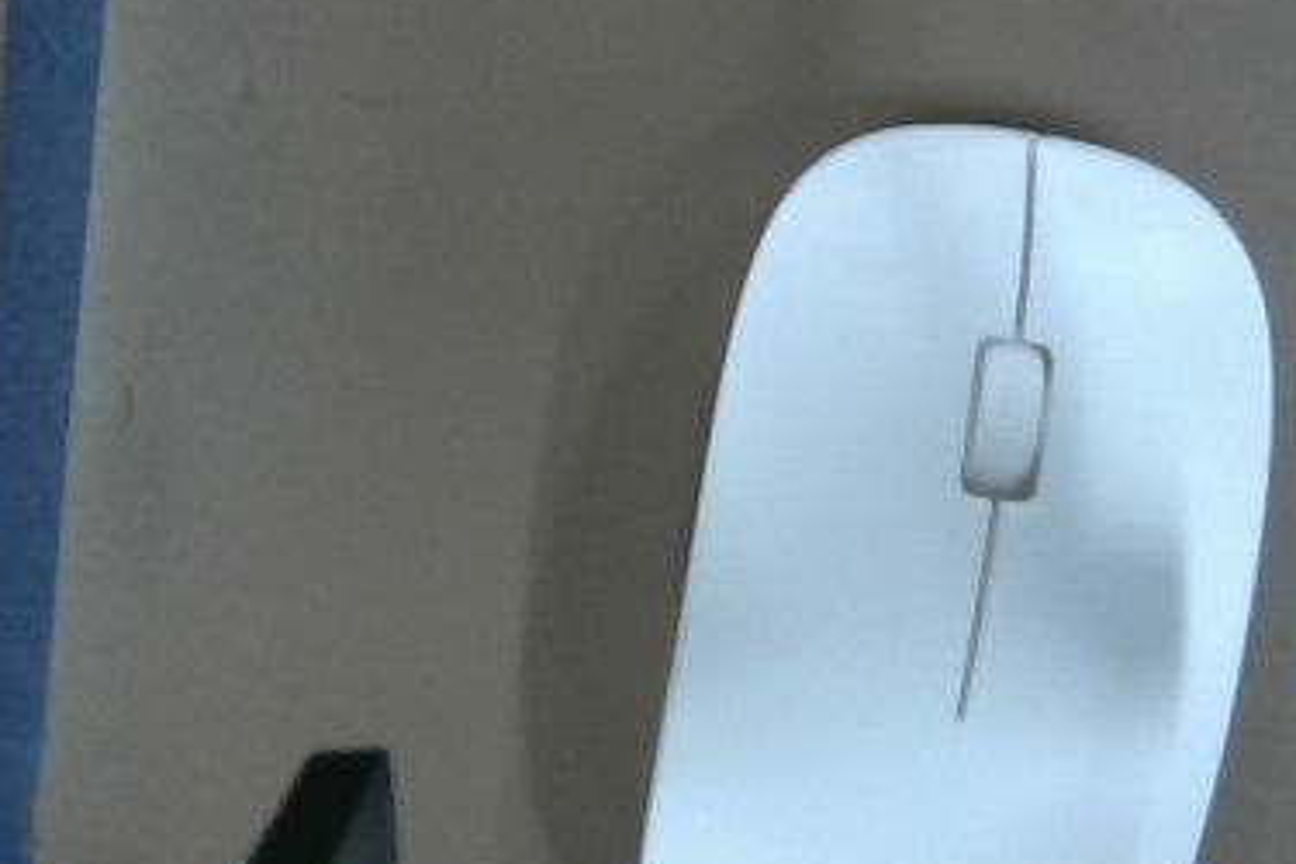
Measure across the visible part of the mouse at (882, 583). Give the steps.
Physical size: about 5.9 cm
Endpoints: (688, 552), (1244, 642)
Size in the image = sqrt((1244 - 688)^2 + (642 - 552)^2) = 563 px
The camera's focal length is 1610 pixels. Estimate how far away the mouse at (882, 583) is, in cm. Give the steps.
Distance = focal length * physical size / size in the image = 1610 * 5.9 / 563 = 16.9 cm
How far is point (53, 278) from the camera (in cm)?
17.5
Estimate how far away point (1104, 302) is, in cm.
16.3
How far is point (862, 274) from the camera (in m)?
0.162
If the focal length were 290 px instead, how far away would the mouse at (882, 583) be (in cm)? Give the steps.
Distance = focal length * physical size / size in the image = 290 * 5.9 / 563 = 3.0 cm
